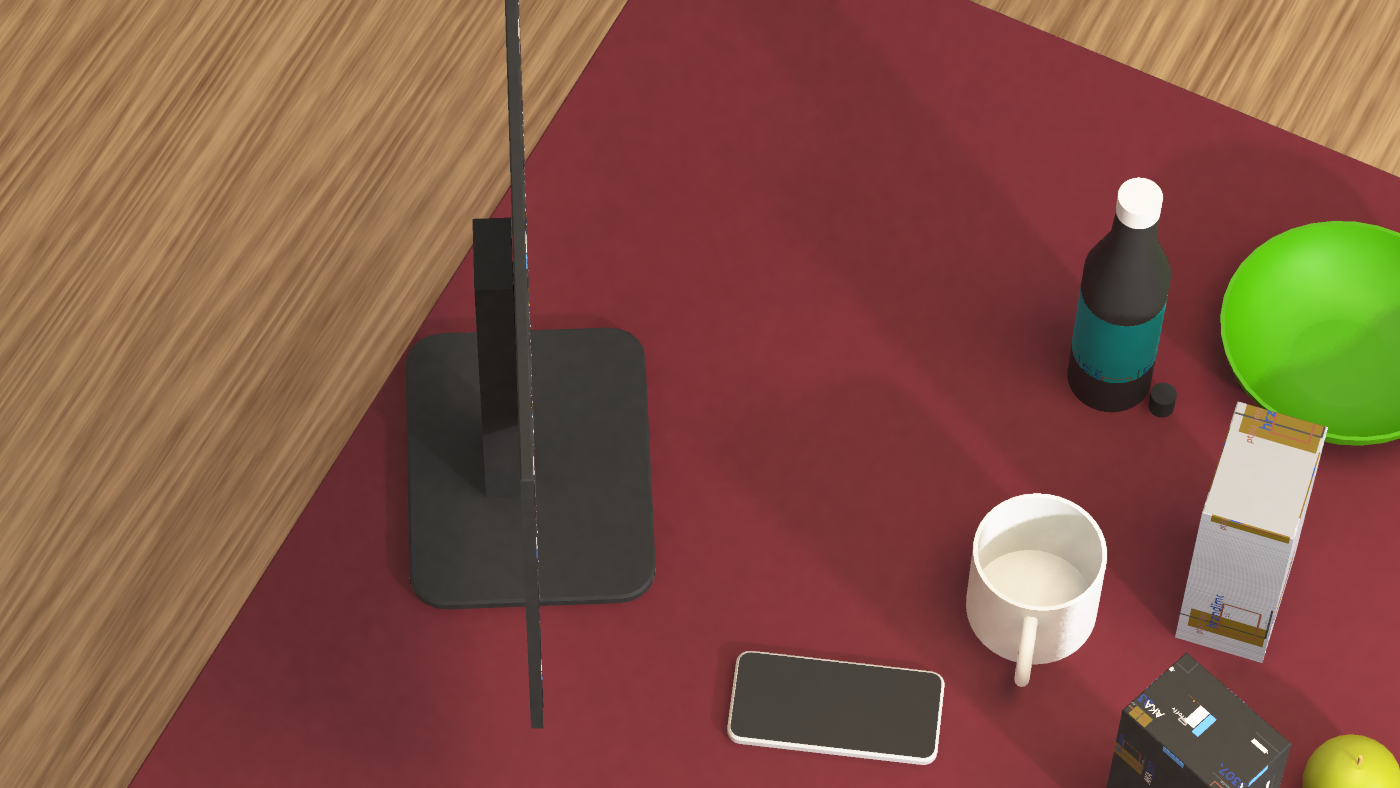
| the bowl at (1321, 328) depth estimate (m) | 3.23 |
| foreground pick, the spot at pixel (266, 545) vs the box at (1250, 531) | box at (1250, 531) |
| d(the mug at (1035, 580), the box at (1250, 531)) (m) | 0.21 |
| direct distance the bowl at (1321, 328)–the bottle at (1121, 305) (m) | 0.22 |
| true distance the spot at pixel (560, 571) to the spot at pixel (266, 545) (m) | 0.89 |
